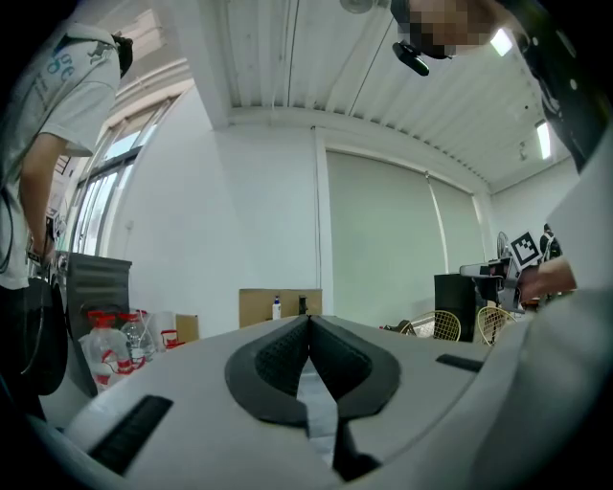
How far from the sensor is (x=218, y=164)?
1.152 m

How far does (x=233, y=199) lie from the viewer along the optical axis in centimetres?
111.5

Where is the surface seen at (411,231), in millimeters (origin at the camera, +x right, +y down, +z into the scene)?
(1285, -169, 1537)

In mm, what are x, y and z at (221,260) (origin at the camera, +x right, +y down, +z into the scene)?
(-647, 122, 1012)

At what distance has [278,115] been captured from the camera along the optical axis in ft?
4.111

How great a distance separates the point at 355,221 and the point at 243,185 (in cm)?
112.7

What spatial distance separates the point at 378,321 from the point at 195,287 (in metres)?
1.685

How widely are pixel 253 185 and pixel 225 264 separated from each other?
70.7 cm

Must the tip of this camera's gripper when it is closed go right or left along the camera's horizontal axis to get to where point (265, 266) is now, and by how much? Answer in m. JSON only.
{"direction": "left", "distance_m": 0.312}

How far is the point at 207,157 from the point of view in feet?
3.764

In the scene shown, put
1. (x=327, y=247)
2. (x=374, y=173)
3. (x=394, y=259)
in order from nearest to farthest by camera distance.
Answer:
(x=327, y=247) < (x=394, y=259) < (x=374, y=173)

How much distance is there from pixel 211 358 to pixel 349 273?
1366 mm

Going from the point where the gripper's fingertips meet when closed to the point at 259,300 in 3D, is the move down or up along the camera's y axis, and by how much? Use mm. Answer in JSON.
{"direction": "down", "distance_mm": 349}

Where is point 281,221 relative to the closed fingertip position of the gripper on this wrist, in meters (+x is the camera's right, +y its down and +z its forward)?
(-0.211, -0.242, 1.034)

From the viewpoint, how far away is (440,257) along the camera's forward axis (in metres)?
1.558

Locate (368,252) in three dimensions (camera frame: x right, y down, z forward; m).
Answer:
(0.625, 0.074, 1.390)

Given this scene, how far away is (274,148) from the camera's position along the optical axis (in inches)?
50.03

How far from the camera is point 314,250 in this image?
3.742 ft

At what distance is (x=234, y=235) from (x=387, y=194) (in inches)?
67.90

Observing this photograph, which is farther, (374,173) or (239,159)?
(374,173)

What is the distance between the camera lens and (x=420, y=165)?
170.0cm

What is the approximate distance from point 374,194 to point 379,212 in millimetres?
230

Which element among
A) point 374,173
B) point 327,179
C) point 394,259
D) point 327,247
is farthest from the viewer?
point 374,173

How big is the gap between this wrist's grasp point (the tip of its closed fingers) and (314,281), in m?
1.006

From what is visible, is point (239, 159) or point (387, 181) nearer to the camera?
point (239, 159)

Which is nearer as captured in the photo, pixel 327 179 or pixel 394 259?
pixel 327 179

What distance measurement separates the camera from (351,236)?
1.391m
